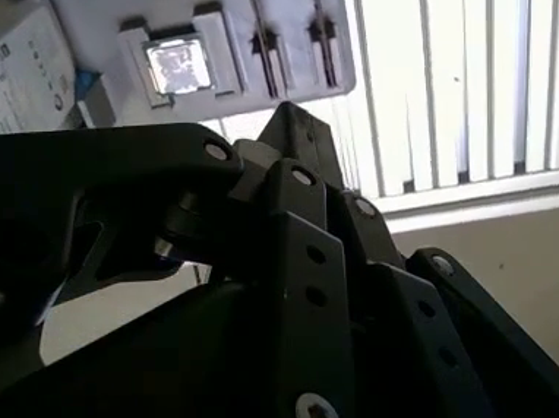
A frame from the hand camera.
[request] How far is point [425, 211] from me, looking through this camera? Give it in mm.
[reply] 441
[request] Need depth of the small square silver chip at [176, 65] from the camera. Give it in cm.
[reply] 34.6
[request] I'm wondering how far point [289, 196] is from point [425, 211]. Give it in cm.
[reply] 34.9
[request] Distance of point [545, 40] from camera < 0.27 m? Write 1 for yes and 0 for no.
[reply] 0
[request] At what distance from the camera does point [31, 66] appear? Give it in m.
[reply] 0.302
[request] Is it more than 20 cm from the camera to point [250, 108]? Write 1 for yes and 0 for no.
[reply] 1
